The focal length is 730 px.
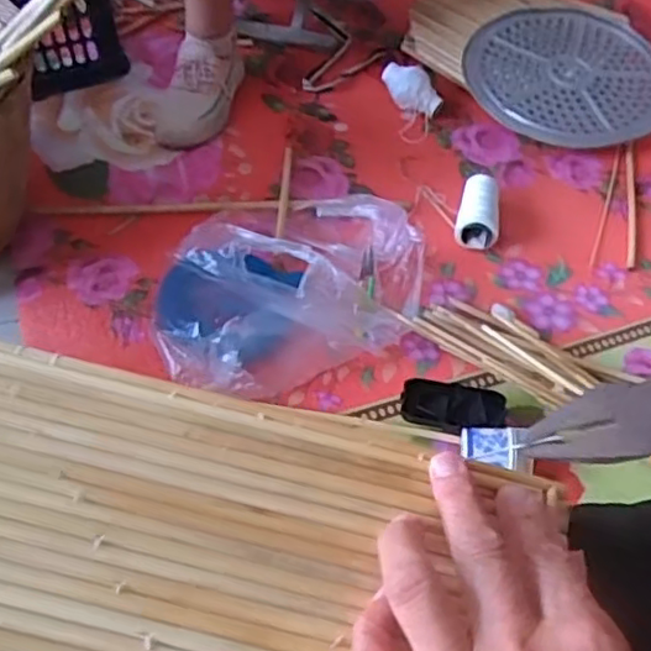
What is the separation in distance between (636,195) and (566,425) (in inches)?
33.28

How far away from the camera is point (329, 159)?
1038mm

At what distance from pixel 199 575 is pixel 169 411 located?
7.1 centimetres

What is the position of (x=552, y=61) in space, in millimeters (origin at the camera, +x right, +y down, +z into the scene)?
(356, -414, 1149)

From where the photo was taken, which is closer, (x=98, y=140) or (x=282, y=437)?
(x=282, y=437)

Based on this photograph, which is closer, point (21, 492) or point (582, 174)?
point (21, 492)

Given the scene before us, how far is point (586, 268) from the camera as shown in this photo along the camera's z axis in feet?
3.077

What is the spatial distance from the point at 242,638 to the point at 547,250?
783 millimetres

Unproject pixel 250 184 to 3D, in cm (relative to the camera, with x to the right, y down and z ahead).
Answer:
(-10.2, -19.1, 99.7)

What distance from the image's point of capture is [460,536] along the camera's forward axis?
0.272 m

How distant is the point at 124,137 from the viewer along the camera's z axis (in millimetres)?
1044

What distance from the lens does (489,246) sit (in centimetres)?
94.2

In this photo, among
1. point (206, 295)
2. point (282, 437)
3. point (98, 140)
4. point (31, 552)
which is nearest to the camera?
point (31, 552)

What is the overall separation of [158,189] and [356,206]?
263mm

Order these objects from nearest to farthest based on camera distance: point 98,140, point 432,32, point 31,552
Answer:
point 31,552
point 98,140
point 432,32

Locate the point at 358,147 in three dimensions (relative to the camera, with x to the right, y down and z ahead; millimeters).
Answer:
(48, -258, 1065)

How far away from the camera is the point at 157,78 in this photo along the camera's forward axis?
3.707ft

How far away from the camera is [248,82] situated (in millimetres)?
1143

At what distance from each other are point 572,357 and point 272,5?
2.682 feet

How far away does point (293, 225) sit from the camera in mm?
957

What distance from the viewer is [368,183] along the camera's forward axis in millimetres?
1016

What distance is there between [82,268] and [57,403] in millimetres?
607

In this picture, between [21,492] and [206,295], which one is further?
[206,295]
